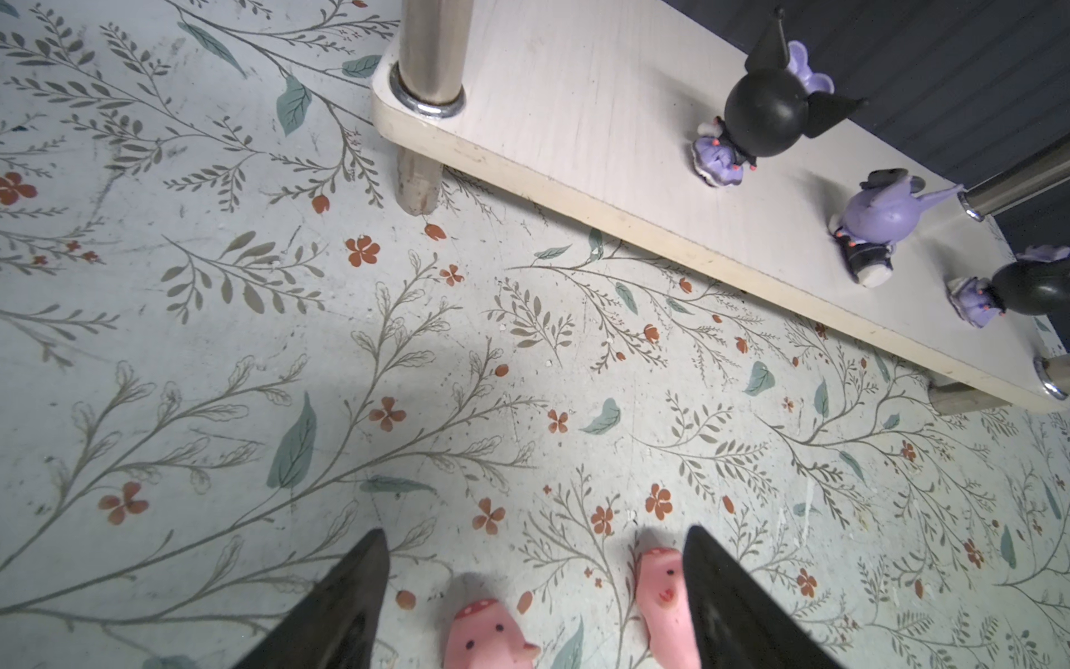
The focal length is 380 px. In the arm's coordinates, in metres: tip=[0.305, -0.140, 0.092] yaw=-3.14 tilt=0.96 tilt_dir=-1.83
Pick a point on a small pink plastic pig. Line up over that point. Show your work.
Small pink plastic pig: pixel (489, 634)
Spot straight below the gripper: (467, 542)
Error right in the image ≈ 0.006 m
Error up in the image ≈ -0.027 m
Image right, in the arm's axes = (cos(yaw), sin(yaw)) = (cos(-3.14), sin(-3.14)) = (-1.000, -0.002)
Image up, in the arm's axes = (-sin(yaw), cos(yaw)) = (0.002, -1.000)
Move = error right × image right + error up × image up = 0.006 × (-1.000, -0.002) + (-0.027) × (0.002, -1.000) = (-0.006, 0.027) m
Goal = tip + move = (0.305, -0.140) + (-0.006, 0.027) = (0.299, -0.113) m
Length of the move = √((-0.006)² + 0.027²) = 0.028 m
Lined up to begin with (within 0.02 m)? 0.028 ≥ 0.02, so no
